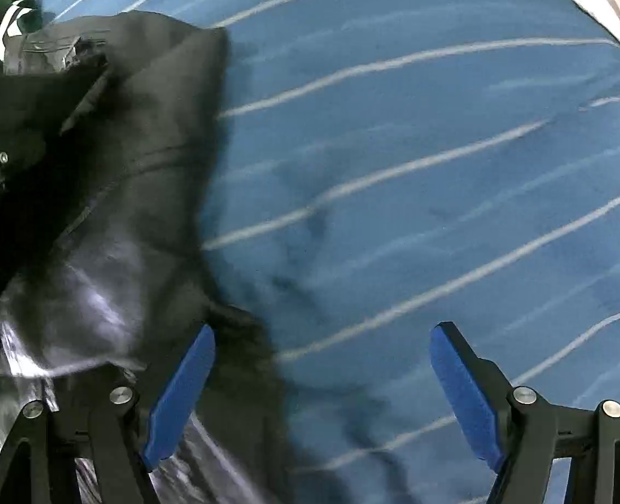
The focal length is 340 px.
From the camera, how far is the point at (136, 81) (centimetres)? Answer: 15.7 centimetres.
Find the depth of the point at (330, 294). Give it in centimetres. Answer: 15.5 centimetres.
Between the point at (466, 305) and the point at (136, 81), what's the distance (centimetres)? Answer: 21.8 centimetres.
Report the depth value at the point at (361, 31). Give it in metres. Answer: 0.159 metres.
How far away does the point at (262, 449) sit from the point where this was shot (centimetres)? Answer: 14.9 centimetres.
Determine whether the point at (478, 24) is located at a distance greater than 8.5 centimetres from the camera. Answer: Yep.
